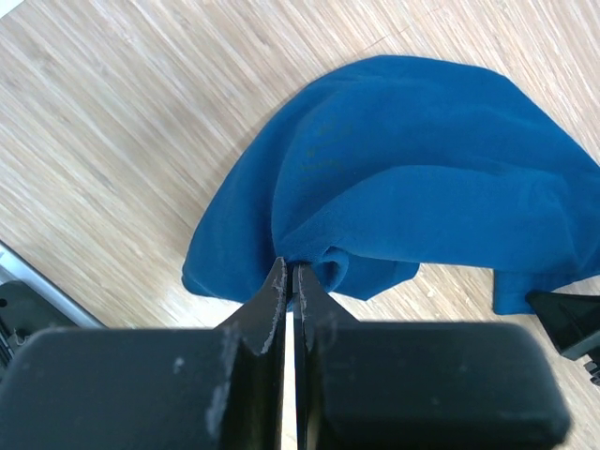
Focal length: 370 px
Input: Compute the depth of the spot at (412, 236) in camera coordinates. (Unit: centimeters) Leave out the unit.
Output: 31.6
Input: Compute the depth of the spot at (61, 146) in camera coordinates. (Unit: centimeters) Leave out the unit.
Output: 26.1
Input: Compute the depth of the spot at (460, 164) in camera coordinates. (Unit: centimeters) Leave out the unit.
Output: 32.5
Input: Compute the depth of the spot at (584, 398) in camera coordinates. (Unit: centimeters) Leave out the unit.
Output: 42.2
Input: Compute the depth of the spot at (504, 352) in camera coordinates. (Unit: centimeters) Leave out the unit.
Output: 3.3
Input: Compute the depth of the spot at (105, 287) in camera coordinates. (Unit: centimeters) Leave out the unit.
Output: 27.8
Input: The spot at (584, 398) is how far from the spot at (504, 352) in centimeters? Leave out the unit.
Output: 53.1
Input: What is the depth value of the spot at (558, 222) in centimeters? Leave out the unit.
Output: 35.1
